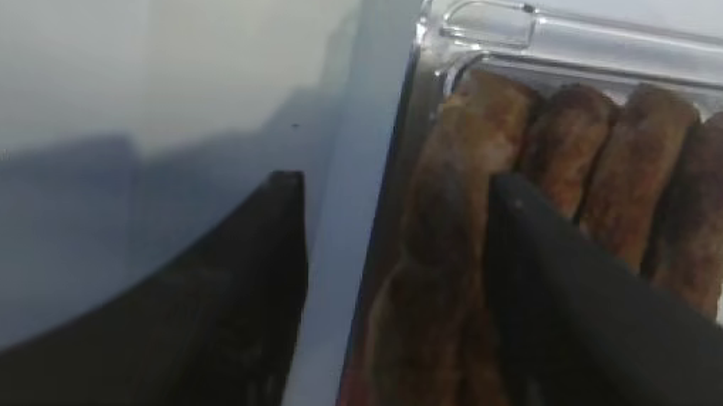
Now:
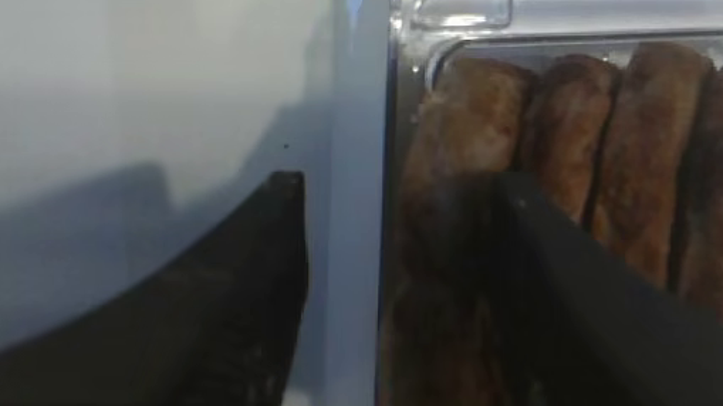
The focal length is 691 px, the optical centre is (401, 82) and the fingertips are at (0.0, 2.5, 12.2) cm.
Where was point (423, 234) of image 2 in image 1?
[429, 219]
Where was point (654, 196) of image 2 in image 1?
[633, 222]
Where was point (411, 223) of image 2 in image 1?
[419, 208]
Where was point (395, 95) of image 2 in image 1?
[409, 95]
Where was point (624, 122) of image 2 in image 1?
[616, 152]
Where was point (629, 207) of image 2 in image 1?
[610, 228]
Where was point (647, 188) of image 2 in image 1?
[628, 213]
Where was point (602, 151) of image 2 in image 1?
[593, 174]
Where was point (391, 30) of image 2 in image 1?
[416, 34]
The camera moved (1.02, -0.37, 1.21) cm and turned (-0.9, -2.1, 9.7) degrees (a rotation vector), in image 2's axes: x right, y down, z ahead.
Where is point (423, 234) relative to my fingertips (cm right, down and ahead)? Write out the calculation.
Match in image 1: (429, 219)
Lens distortion: small
Corrected for the turn = (429, 219) rotated by (0.9, 2.1, -9.7) degrees = (476, 199)
Parallax in x = 476 − 423 = 53 px
Pixels from centre = 476 − 401 = 75 px
Depth = (focal length × move right − pixels from centre × move ahead) / parallax = (691 × 1.02 − 75 × 1.21) / 53 = (704.82 − 90.75) / 53 = 614.07 / 53 = 11.6 cm
Right of the camera = (x − centre x) × depth / focal length = (423 − 401) × 11.6 / 691 = 0.4 cm
Down from the camera = (y − centre y) × depth / focal length = (234 − 82) × 11.6 / 691 = 2.6 cm
From the fingertips = (right, down, depth) − fingertips = (0.4, 2.6, 11.6) − (0.0, 2.5, 12.2) = (0.4, 0.1, -0.6) cm
Would the fingertips close on that exact spot? yes
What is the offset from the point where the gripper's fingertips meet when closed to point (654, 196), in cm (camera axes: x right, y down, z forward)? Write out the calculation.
Match in image 1: (633, 222)
Lens distortion: small
Corrected for the turn = (633, 222) rotated by (0.9, 2.1, -9.7) degrees = (680, 169)
Parallax in y = 169 − 196 = -27 px
Pixels from centre = 169 − 82 = 87 px
Depth = (focal length × move down − pixels from centre × move ahead) / parallax = (691 × (-0.37) − 87 × 1.21) / (-27) = (-255.67 − 105.27) / (-27) = -360.94 / (-27) = 13.4 cm
Right of the camera = (x − centre x) × depth / focal length = (654 − 401) × 13.4 / 691 = 4.9 cm
Down from the camera = (y − centre y) × depth / focal length = (196 − 82) × 13.4 / 691 = 2.2 cm
From the fingertips = (right, down, depth) − fingertips = (4.9, 2.2, 13.4) − (0.0, 2.5, 12.2) = (4.9, -0.3, 1.2) cm
Would the fingertips close on that exact spot? maybe
